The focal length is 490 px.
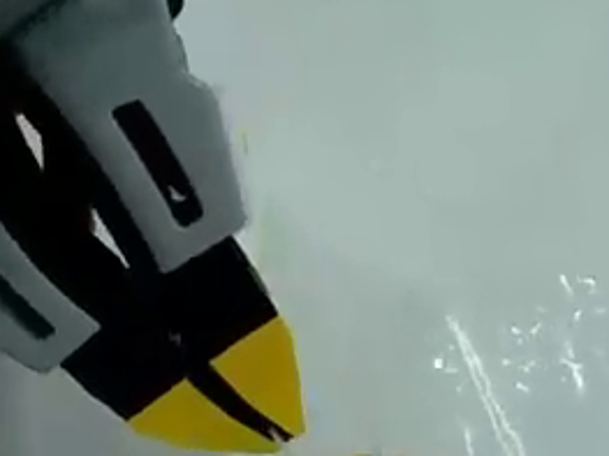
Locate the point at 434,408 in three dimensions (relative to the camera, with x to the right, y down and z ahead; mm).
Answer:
(57, 83, 206)

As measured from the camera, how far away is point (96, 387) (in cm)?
10.3

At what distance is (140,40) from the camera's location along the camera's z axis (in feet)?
0.246

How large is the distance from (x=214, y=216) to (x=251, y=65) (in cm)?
30.6

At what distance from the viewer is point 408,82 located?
39.6cm

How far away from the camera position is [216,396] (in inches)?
4.44

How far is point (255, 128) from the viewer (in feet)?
1.049

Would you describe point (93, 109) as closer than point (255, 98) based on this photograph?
Yes

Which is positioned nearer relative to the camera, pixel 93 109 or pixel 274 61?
pixel 93 109

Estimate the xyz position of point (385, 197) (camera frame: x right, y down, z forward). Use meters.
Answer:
(0.049, -0.018, 0.295)

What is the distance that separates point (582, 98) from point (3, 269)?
540mm

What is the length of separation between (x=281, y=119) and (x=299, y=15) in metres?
0.183

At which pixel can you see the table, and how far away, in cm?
(401,68), 41.3 cm

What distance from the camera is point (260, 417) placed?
12.3cm

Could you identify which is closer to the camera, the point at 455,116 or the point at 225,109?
the point at 225,109

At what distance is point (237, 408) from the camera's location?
0.389ft

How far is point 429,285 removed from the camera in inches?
9.99

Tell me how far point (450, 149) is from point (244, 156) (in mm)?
150
